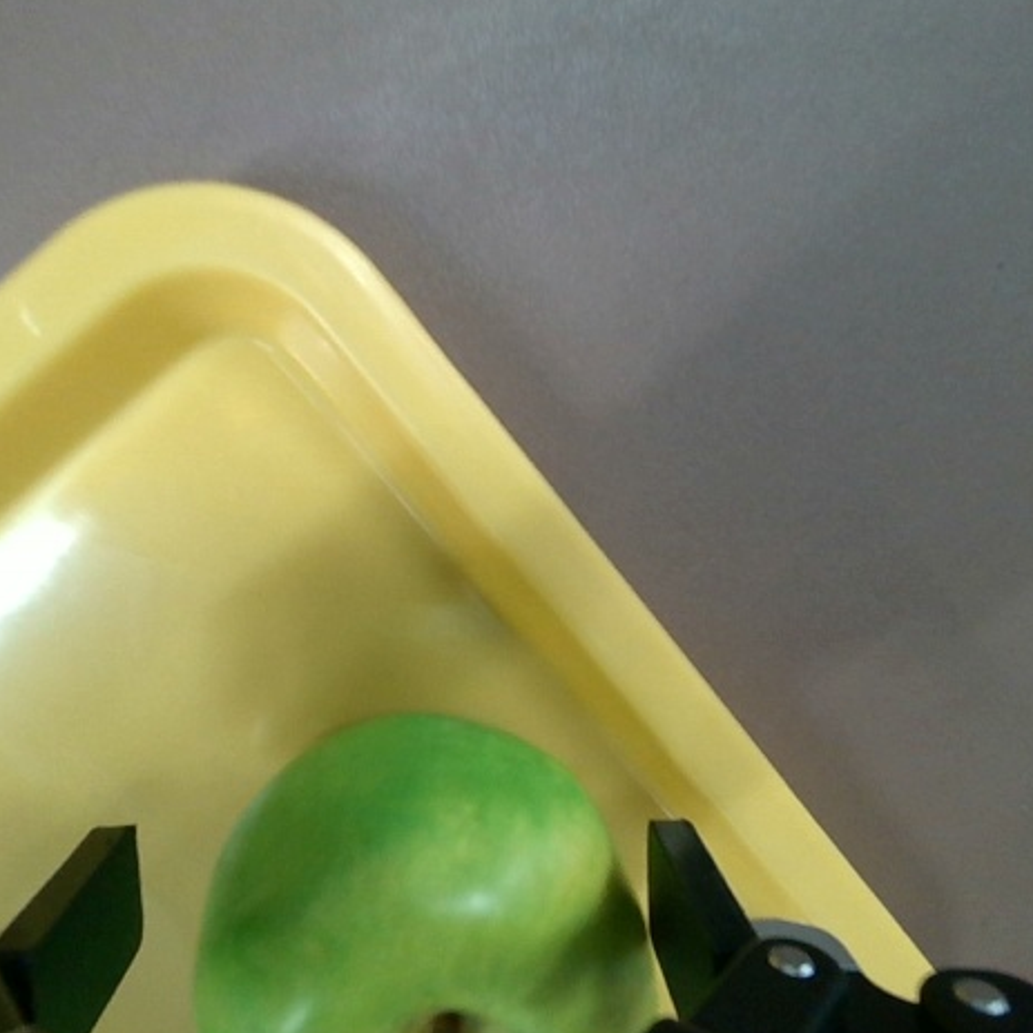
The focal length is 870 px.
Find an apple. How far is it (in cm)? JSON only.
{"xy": [427, 891], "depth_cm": 12.8}
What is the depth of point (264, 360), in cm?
17.2
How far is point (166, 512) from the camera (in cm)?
17.6
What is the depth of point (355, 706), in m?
0.187
